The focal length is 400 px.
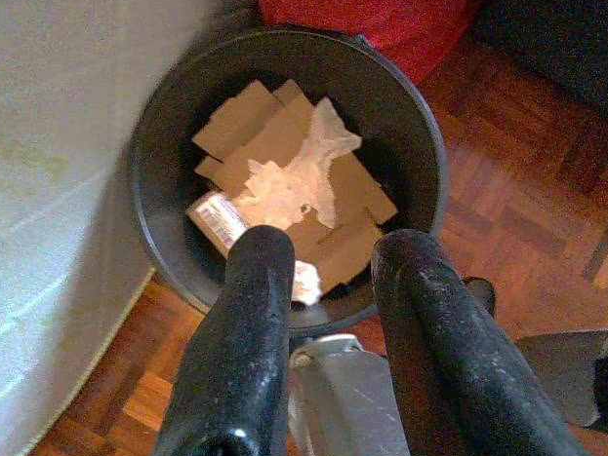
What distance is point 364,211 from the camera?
488 millimetres

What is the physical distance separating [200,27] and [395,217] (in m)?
0.290

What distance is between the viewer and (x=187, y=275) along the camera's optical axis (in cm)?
39.0

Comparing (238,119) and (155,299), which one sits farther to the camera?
(155,299)

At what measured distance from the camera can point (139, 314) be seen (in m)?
0.643

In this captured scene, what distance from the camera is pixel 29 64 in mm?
237

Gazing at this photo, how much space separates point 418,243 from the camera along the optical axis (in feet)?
0.301

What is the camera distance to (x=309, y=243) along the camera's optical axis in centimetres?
49.5

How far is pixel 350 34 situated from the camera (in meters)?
0.381

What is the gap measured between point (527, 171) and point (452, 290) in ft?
2.322

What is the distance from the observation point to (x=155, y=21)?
0.314 meters

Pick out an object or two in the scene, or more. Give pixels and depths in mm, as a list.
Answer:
- crumpled tissue (304, 172): 500 mm
- black waste bin (420, 139): 400 mm

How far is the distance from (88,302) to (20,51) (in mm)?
353

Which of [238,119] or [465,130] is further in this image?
[465,130]

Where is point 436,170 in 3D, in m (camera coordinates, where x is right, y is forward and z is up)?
(0.128, 0.380, 0.056)

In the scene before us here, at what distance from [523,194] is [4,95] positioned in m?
0.704

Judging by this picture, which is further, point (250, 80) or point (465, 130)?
point (465, 130)

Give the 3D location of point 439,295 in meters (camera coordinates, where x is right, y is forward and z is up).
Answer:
(0.024, 0.070, -0.012)
